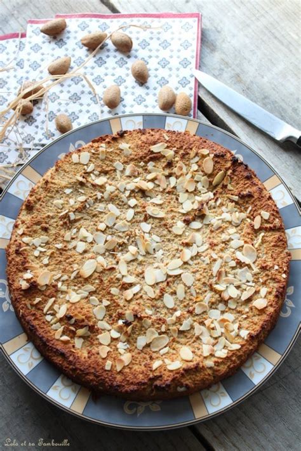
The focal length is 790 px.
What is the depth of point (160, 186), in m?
0.722
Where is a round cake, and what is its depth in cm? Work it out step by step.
Pixel: (148, 264)
Edges: (11, 289), (285, 238)
Size in pixels = √((285 − 11)² + (289 − 238)²) = 279 px
Actual size ≈ 24.5 cm
Distance from the camera = focal length × actual size / size in pixels = 790 × 24.5 / 279 = 69.4 cm
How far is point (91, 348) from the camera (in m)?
0.671
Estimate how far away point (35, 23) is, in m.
0.833
